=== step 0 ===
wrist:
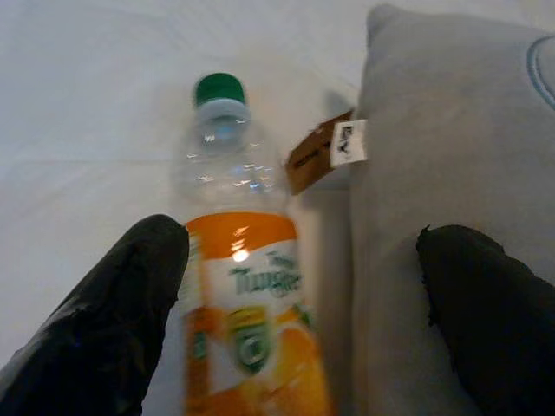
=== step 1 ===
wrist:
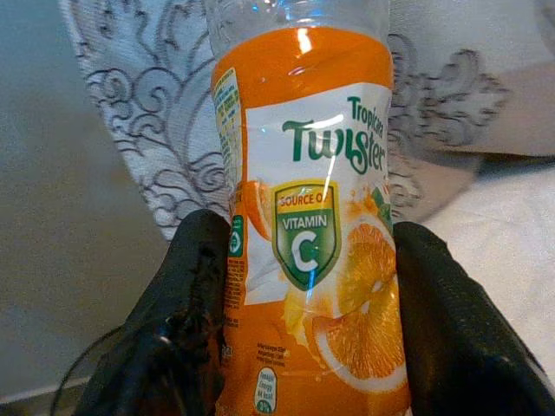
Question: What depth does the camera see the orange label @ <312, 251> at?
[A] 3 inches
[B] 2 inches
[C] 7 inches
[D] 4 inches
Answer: A

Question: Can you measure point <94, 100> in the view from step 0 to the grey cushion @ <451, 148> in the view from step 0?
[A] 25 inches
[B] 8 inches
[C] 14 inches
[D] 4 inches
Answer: B

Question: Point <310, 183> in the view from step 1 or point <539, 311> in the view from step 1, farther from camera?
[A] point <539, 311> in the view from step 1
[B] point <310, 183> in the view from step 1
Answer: A

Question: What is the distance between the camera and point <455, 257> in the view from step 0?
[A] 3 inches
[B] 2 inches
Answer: A

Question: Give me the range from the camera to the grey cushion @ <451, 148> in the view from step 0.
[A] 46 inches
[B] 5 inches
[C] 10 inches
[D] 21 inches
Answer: B

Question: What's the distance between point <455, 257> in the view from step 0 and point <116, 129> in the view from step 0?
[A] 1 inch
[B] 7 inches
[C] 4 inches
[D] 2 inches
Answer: B

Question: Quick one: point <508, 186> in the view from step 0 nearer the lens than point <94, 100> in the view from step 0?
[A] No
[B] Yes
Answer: B

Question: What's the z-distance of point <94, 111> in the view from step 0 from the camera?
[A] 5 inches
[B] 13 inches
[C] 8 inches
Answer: C

